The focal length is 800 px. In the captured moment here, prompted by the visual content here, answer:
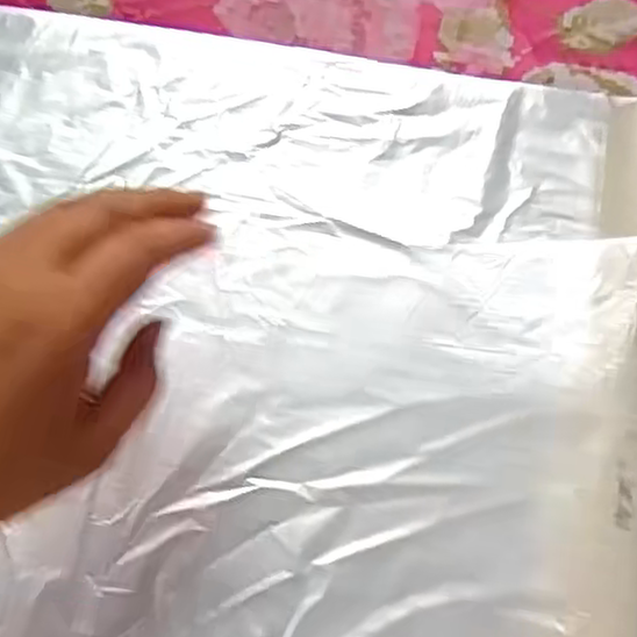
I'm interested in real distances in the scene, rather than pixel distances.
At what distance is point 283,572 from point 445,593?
0.218 ft

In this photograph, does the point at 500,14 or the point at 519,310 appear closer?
the point at 519,310

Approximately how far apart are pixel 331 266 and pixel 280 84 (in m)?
0.10

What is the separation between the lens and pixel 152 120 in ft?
1.32

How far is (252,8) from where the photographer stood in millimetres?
424

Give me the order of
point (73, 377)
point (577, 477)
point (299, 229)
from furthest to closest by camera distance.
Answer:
point (299, 229)
point (577, 477)
point (73, 377)

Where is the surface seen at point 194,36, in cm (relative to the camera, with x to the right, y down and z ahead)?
(-6.5, -14.9, 41.9)

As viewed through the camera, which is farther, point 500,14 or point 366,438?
point 500,14

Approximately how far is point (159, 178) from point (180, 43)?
80 mm

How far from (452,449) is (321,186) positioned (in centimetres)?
14.1

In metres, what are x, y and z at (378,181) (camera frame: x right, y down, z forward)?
(0.029, -0.067, 0.391)

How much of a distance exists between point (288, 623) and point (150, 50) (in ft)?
0.94

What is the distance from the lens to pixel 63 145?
398 millimetres

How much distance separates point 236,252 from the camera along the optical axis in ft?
1.25

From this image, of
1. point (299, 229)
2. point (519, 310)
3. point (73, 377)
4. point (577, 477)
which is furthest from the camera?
point (299, 229)

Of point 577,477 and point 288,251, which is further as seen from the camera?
point 288,251

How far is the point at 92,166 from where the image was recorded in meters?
0.39

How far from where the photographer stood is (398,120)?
400 mm

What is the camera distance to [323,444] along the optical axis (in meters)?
0.35

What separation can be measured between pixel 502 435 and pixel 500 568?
5.3cm

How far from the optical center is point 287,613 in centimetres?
32.8

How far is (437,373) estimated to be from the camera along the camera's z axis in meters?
0.35

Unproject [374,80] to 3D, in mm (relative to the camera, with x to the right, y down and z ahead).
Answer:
(29, -122, 405)
